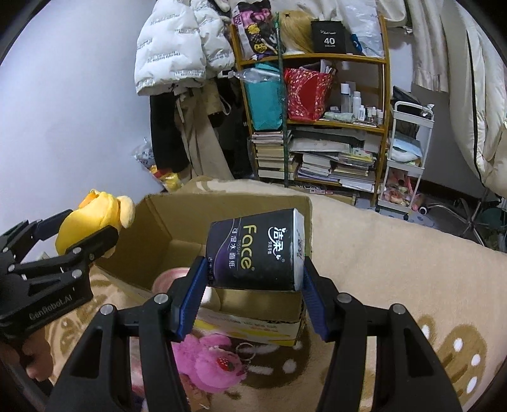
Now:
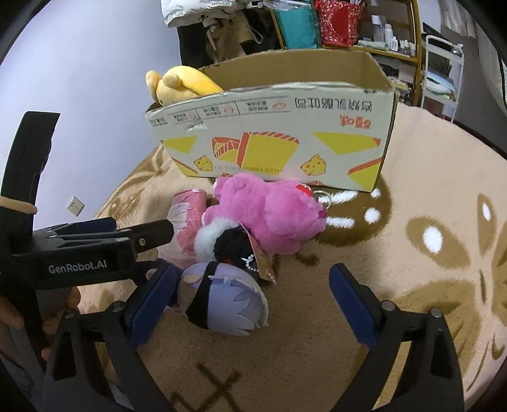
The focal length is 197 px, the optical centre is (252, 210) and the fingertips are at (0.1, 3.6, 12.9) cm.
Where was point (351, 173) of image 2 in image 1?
[270, 341]
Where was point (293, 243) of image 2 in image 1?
[219, 388]
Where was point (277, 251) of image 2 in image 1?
[208, 391]
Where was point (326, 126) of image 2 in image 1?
[239, 327]
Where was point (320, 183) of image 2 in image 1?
[245, 339]
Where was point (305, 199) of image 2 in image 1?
[222, 372]
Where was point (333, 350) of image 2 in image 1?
out of view
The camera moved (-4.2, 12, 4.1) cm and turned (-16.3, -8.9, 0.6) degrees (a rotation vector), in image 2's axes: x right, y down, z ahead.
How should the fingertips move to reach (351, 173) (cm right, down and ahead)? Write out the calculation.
Match in image 1: (270, 341)
Lens distortion: too large to triangulate
Depth by eye ≈ 16.4 cm
Right of the camera ≈ 9.2 cm
Down from the camera ≈ -3.4 cm
From the fingertips = (right, down, depth) - fingertips = (9.2, -3.4, 16.4) - (0.1, 3.6, 12.9) = (9.1, -7.0, 3.5) cm
Is that point where the fingertips would close? no
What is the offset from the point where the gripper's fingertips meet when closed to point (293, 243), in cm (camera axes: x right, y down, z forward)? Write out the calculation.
Match in image 1: (219, 388)
Lens distortion: too large to triangulate
Depth by eye ≈ 15.8 cm
Right of the camera = (x - centre x) * depth / focal length = (293 - 252) * 15.8 / 197 = 3.3 cm
Down from the camera = (y - centre y) * depth / focal length = (243 - 210) * 15.8 / 197 = 2.6 cm
From the fingertips = (right, down, depth) - fingertips = (3.3, 2.6, 15.8) - (0.1, 3.6, 12.9) = (3.2, -1.0, 2.9) cm
Is that point where the fingertips would close? no
